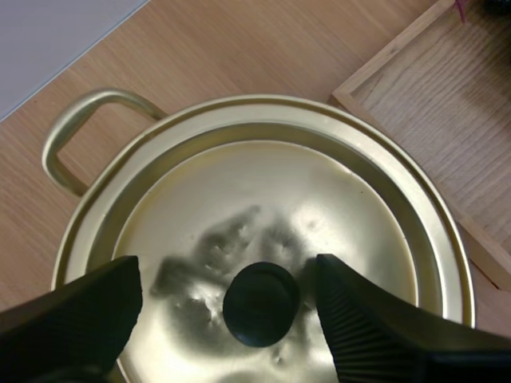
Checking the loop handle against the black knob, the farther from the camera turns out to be the loop handle.
